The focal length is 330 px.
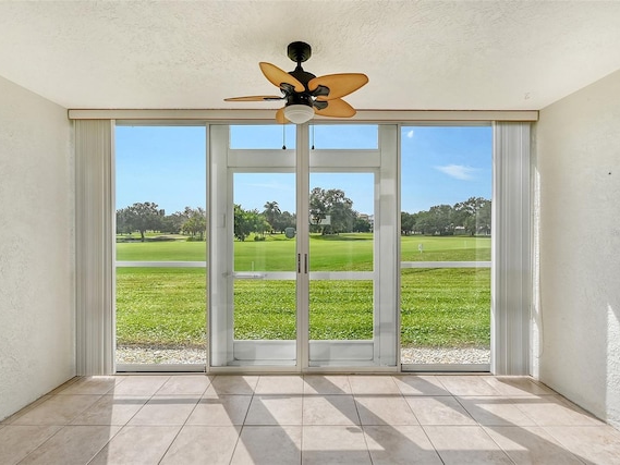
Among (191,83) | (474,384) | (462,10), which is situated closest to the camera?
(462,10)

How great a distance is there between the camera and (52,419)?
2.40m

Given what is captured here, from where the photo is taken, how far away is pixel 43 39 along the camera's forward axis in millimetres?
1911

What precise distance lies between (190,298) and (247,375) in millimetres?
1125

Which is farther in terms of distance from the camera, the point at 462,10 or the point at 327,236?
the point at 327,236

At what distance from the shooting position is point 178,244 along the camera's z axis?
3.38 metres

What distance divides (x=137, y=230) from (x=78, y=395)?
61.1 inches

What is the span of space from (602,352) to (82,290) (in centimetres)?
445

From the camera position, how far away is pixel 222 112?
123 inches

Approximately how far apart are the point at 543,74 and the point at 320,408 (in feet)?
9.93

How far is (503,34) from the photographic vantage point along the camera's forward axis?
1946 millimetres

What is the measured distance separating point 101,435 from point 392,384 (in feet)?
7.70

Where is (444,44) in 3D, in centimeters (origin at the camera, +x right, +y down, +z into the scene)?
(82, -116, 204)

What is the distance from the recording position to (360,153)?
3266 millimetres

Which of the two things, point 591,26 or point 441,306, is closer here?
point 591,26

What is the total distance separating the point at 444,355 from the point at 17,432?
11.9 feet

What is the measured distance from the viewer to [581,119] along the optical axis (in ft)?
8.94

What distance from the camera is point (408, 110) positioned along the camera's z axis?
10.4ft

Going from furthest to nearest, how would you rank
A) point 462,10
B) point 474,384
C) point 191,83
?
point 474,384 → point 191,83 → point 462,10

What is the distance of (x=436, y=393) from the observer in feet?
9.47

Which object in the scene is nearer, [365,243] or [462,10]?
[462,10]

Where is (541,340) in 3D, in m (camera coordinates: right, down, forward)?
(2.16, 1.01, 3.15)

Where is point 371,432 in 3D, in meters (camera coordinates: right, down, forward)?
(0.42, 1.40, 2.30)
